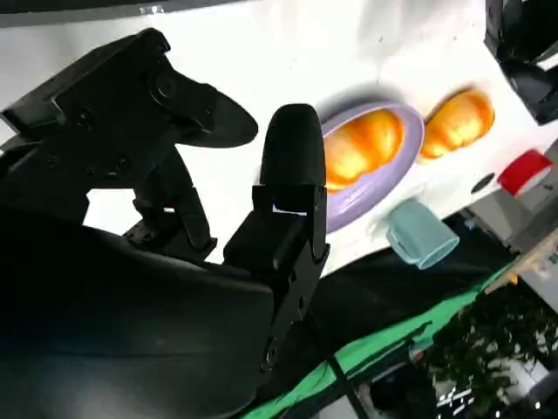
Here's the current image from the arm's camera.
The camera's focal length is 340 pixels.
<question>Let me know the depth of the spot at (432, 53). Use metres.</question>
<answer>~0.316 m</answer>
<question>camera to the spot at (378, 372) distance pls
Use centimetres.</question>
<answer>~128.4 cm</answer>
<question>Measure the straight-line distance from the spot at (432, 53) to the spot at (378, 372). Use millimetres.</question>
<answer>~1248 mm</answer>
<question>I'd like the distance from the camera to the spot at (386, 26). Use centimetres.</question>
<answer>~26.5 cm</answer>
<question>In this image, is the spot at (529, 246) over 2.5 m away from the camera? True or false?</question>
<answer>False</answer>
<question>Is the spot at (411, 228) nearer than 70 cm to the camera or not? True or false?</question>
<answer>True</answer>
